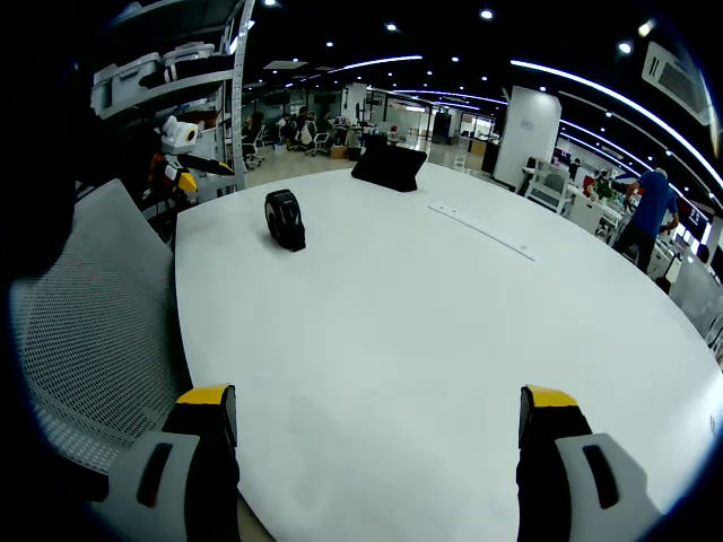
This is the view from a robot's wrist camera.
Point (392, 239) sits 43 cm from the camera.
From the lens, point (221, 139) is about 123 cm away.
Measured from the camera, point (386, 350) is 24 cm away.
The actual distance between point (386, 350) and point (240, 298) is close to 20 cm.
